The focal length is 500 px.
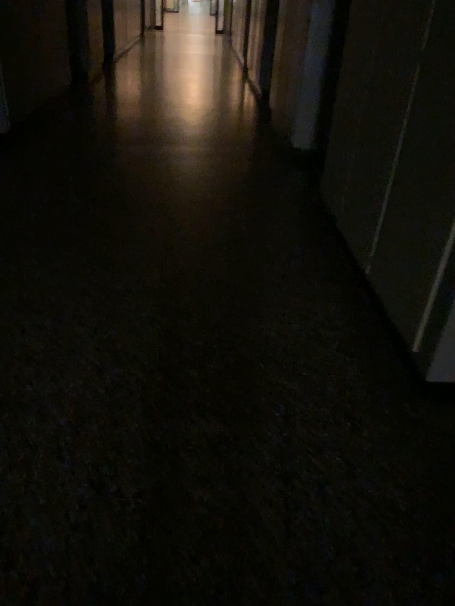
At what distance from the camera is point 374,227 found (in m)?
2.48

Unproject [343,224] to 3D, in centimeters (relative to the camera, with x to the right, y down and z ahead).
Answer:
(70, -43, 299)

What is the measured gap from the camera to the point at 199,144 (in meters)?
4.95

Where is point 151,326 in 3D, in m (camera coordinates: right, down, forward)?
(-0.35, 0.14, 2.32)

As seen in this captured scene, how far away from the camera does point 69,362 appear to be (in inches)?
81.2

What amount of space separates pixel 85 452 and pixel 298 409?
787mm

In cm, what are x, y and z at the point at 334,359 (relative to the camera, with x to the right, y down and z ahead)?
(47, 28, 219)

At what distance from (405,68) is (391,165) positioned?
1.34 ft

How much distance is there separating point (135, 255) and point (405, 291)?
5.01 ft

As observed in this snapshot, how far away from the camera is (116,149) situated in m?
4.67

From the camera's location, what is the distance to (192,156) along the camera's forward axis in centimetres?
463

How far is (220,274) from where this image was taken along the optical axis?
2.79m

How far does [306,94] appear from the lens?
467cm

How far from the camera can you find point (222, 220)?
11.3 feet

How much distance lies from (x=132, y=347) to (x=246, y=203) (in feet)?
6.25

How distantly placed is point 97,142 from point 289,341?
11.2 feet

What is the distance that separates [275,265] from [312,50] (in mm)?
2618

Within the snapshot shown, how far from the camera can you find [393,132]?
229 centimetres

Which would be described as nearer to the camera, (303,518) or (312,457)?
(303,518)
